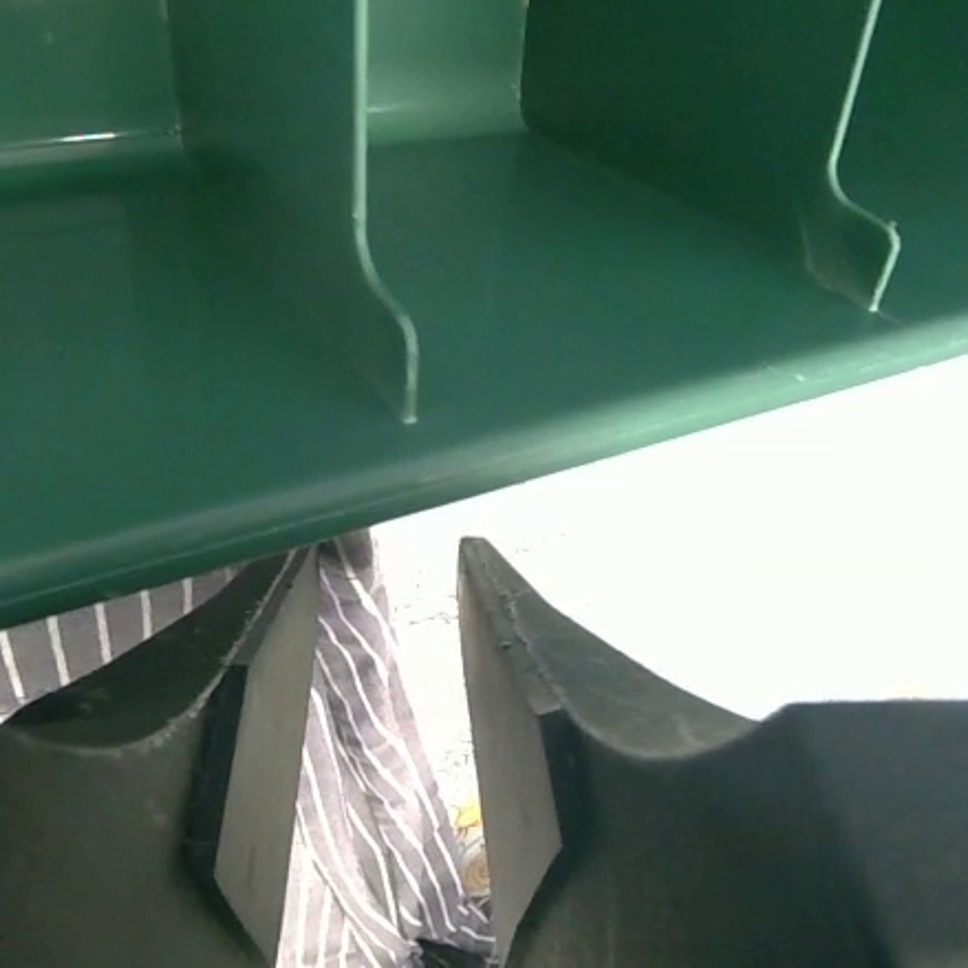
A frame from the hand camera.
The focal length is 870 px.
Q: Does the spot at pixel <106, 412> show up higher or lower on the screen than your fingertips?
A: higher
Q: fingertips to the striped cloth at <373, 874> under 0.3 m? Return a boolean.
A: true
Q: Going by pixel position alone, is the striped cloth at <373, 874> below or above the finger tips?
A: below
